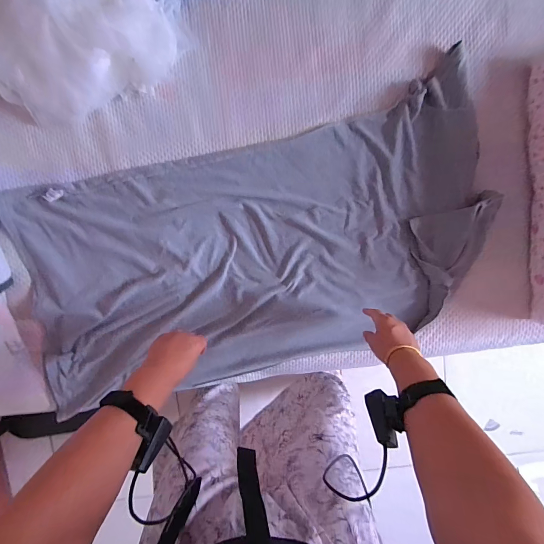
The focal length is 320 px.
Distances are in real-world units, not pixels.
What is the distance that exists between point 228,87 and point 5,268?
2.017ft

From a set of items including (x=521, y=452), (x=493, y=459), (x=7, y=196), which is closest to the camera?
(x=493, y=459)

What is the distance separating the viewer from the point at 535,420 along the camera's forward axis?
1371mm

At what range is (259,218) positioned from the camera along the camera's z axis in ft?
2.309

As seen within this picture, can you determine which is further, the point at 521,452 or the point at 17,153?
the point at 521,452

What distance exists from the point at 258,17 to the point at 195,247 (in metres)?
0.493

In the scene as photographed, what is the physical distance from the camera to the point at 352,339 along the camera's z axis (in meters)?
0.704

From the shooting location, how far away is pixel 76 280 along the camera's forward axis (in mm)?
684

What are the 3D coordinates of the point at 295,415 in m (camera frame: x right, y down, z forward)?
(0.067, 0.452, 0.996)

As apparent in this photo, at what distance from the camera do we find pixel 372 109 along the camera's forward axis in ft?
2.302

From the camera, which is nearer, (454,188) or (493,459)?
(493,459)

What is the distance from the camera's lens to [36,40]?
561 mm

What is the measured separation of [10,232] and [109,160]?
26.4 centimetres

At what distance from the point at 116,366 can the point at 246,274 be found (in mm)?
358

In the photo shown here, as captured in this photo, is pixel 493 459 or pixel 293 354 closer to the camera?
pixel 493 459

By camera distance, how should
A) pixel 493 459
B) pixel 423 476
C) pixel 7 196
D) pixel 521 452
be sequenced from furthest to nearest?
pixel 521 452
pixel 7 196
pixel 423 476
pixel 493 459

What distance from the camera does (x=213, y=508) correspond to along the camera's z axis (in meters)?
0.543

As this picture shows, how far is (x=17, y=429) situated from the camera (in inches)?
45.71

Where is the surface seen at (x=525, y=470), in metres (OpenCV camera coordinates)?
(1.055, 0.838, 1.390)

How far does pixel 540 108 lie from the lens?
69.0 cm

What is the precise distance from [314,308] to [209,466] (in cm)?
37.9

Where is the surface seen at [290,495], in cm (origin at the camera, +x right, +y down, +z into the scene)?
(3.0, 40.0, 56.2)

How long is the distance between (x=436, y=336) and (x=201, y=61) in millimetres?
784
